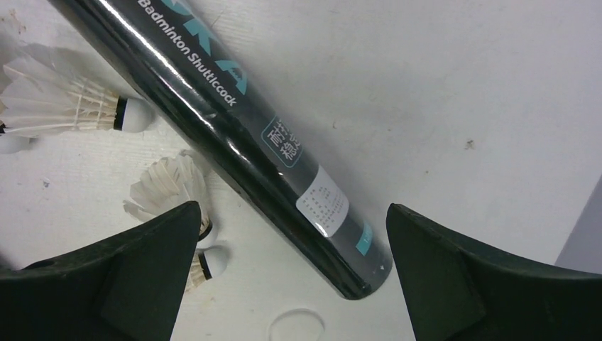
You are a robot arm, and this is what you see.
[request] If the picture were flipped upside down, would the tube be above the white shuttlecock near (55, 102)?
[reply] No.
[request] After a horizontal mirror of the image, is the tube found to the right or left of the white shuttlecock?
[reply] Left.
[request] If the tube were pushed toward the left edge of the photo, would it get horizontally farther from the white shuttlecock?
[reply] No.
